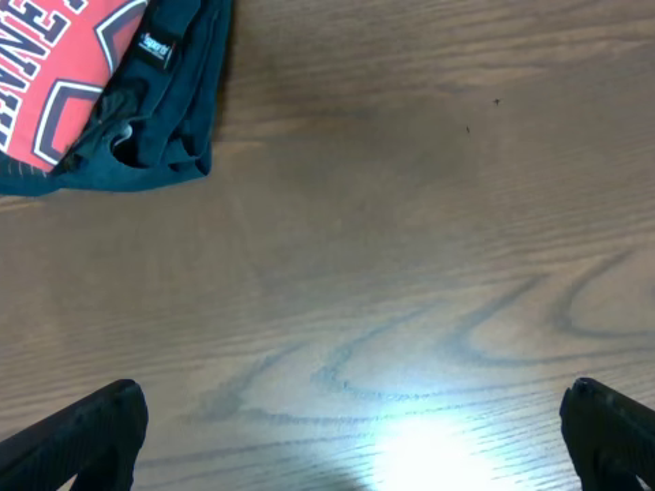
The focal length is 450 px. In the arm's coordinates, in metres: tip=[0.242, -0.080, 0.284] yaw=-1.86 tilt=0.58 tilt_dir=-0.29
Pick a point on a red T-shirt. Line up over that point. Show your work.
Red T-shirt: at (18, 63)
Where the gripper would land: (354, 327)
Error right in the image ≈ -0.226 m
Error up in the image ≈ 0.177 m
Image right, in the arm's axes = (cos(yaw), sin(yaw)) = (cos(-1.86), sin(-1.86)) = (-0.285, -0.958)
Image up, in the arm's axes = (-sin(yaw), cos(yaw)) = (0.958, -0.285)
Move = error right * image right + error up * image up = -0.226 * (-0.285, -0.958) + 0.177 * (0.958, -0.285) = (0.234, 0.166) m
Target = tip + move = (0.242, -0.080) + (0.234, 0.166) = (0.476, 0.086) m
Distance to move = sqrt(0.234^2 + 0.166^2) = 0.287 m
Lined up to begin with (within 0.02 m)? 0.287 >= 0.02, so no
